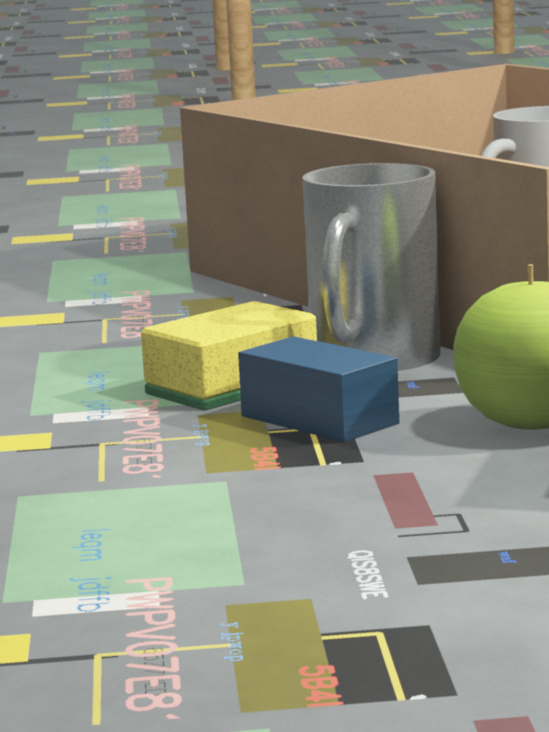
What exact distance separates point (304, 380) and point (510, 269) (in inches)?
6.53

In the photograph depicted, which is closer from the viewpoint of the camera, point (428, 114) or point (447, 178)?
point (447, 178)

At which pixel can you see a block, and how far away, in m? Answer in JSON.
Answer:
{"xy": [319, 388], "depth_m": 1.036}

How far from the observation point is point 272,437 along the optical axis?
1047 mm

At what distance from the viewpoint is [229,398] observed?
1110 mm

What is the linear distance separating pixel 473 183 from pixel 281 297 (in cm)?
23.7

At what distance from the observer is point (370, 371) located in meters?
1.04

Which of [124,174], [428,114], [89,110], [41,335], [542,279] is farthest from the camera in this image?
[89,110]

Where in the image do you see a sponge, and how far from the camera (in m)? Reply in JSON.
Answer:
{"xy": [211, 349], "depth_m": 1.096}

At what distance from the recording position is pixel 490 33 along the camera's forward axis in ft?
9.72

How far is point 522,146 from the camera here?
4.618 feet

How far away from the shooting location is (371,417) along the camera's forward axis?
41.02 inches

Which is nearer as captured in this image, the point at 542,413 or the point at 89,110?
the point at 542,413

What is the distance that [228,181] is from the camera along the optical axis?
1.39m

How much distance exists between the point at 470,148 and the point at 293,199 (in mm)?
293

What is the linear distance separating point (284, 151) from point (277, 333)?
0.23 metres

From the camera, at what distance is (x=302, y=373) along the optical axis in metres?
1.04

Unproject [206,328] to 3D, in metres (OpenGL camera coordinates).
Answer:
(-0.038, 0.021, -1.122)

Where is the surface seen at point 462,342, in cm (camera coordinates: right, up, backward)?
(9.6, 1.2, -102.1)
